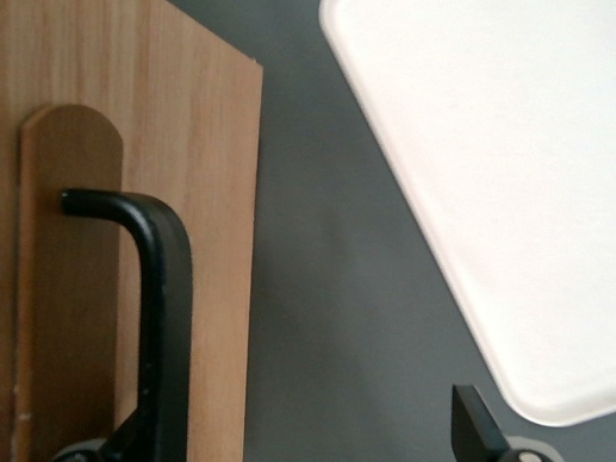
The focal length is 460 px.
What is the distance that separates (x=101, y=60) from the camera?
14.6 cm

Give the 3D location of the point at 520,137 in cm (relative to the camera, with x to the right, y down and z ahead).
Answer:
(15.9, -7.0, 33.3)

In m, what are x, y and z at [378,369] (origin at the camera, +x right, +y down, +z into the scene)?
(0.059, 0.117, 0.382)

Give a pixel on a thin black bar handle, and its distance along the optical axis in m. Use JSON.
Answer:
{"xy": [167, 307], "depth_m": 0.110}

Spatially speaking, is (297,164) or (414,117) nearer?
(414,117)

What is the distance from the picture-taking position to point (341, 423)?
1.301ft

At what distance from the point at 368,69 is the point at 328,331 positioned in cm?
22.3

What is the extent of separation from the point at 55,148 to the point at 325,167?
28.1cm

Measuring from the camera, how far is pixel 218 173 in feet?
0.706

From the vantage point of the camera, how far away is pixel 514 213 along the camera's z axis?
33.7cm

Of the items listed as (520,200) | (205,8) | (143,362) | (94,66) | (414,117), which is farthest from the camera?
(205,8)

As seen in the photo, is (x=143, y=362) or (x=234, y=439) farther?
(x=234, y=439)

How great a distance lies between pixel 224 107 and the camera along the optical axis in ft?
0.712

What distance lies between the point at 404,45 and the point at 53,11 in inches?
11.31

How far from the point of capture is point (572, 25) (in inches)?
12.48

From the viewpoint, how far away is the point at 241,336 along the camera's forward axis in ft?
0.803

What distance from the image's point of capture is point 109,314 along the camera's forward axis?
14.8 cm

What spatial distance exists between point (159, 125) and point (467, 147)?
0.250m
